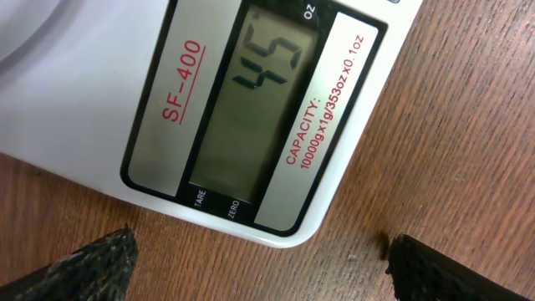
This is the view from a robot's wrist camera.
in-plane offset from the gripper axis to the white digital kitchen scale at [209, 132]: left: 0.6 inches; up: 1.7 inches
